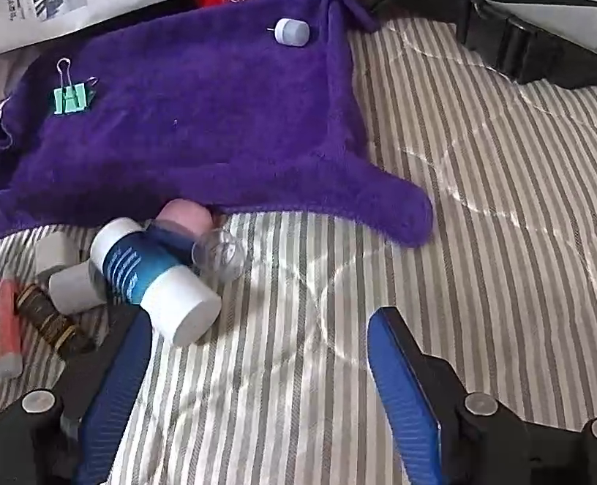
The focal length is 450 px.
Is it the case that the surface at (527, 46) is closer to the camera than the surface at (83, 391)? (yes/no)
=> No
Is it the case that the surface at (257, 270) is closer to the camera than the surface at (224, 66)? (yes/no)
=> Yes
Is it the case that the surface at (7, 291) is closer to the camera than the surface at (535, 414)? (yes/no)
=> No
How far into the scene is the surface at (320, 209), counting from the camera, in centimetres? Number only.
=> 26.2
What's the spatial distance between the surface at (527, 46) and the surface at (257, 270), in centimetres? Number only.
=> 24.1
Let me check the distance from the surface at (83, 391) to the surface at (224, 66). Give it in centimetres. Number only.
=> 33.9
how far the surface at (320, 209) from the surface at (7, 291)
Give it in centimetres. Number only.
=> 22.7
